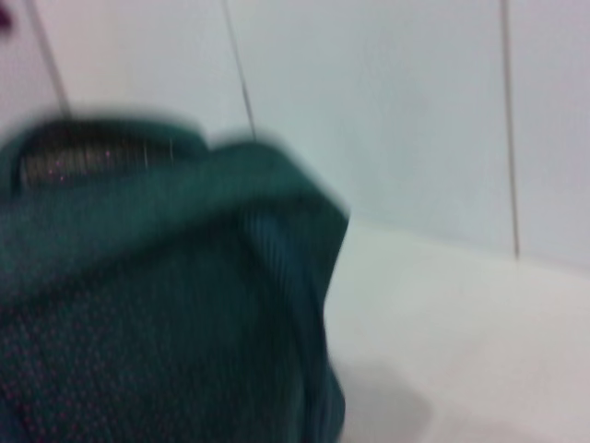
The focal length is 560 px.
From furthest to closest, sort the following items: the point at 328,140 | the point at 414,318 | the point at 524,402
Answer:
1. the point at 328,140
2. the point at 414,318
3. the point at 524,402

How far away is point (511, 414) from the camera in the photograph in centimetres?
33.0

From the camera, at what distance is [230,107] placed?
0.74m

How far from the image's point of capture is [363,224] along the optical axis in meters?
0.61

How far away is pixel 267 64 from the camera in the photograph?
633mm

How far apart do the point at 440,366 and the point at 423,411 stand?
0.04 metres

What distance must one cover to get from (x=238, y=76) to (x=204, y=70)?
0.09 m

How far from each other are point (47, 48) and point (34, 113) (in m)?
0.16

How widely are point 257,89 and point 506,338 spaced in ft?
1.37

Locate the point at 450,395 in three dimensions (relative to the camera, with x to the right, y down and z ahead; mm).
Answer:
(94, 109, 356)

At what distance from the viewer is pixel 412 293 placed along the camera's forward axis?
1.533 ft

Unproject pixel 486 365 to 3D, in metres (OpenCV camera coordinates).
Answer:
(0.122, 0.094, 0.370)

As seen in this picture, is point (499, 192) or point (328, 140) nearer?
point (499, 192)

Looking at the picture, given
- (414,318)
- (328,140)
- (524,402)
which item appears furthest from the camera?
(328,140)

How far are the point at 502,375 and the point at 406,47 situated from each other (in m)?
0.27

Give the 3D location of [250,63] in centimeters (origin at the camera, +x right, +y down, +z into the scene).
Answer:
(-6.0, -18.9, 66.4)

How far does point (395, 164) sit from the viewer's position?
0.53m

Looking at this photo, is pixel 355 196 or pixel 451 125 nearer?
pixel 451 125

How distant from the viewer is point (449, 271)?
48.3 cm

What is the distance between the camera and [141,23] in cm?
86.0

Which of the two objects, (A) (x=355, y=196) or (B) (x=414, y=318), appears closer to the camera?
(B) (x=414, y=318)

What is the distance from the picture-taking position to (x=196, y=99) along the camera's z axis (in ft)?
2.68

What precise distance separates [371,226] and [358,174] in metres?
0.06
